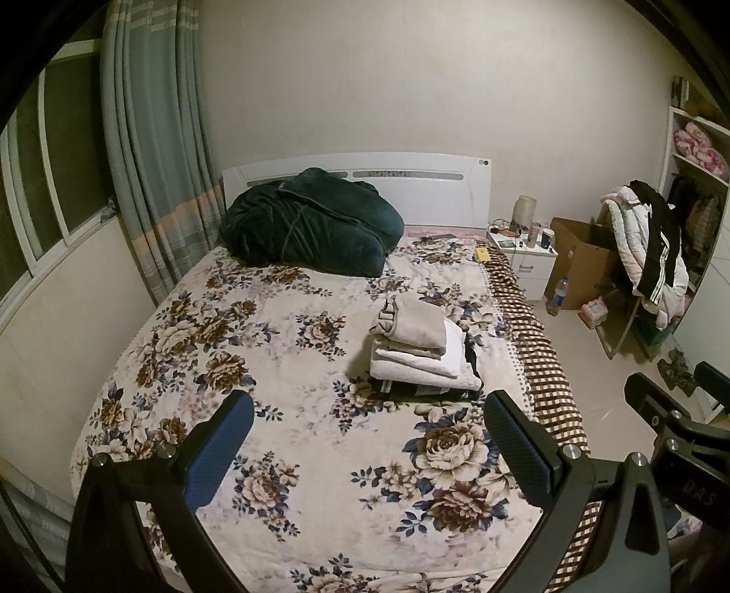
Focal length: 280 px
Camera distance of the checked blanket @ (542, 365)?
Options: 1.5 m | 2.7 m | 0.8 m
0.8 m

Is the camera closer to the dark green bundled blanket @ (310, 223) than to the floral bedspread @ (282, 365)?
Options: Yes | No
No

Depth of the spot at pixel (556, 318) from the viewer?
Options: 1.7 m | 1.0 m
1.7 m

